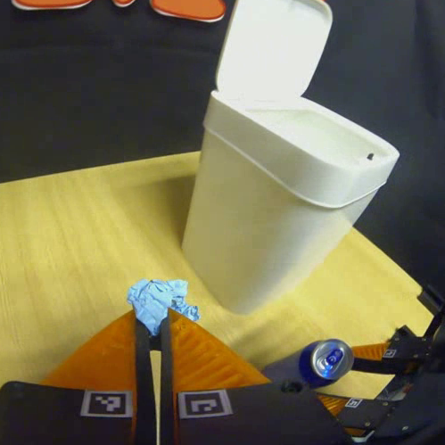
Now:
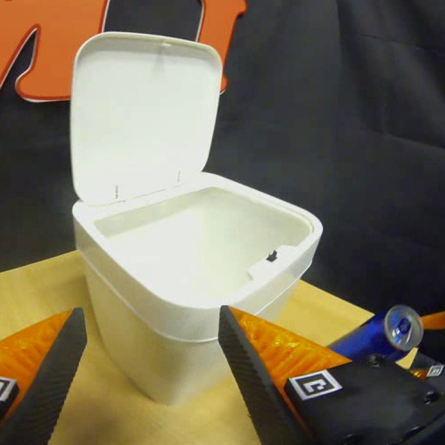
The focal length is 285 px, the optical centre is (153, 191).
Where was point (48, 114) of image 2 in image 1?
[169, 27]
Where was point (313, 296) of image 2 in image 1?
[362, 243]
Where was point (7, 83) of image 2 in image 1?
out of view
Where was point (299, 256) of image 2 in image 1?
[385, 164]
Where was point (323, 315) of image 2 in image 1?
[362, 260]
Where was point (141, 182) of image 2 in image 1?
[258, 93]
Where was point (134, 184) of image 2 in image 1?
[253, 93]
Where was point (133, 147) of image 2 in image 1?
[260, 63]
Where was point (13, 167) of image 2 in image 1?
[133, 67]
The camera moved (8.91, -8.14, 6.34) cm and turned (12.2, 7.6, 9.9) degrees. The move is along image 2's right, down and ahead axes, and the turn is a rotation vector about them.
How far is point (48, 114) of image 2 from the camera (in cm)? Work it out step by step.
In image 1: (169, 27)
Lens distortion: too large to triangulate
Depth ≈ 39.1 cm
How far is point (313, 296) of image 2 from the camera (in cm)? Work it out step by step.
In image 1: (362, 243)
Lens distortion: too large to triangulate
Depth ≈ 51.9 cm
